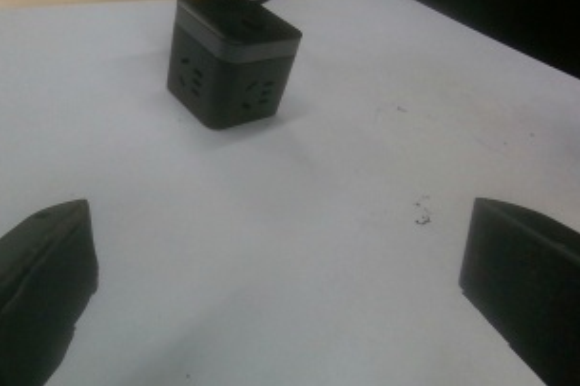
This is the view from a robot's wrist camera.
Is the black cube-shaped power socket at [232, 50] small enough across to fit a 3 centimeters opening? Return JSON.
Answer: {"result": false}
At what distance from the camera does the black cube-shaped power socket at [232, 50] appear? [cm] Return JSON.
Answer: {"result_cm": 21.8}
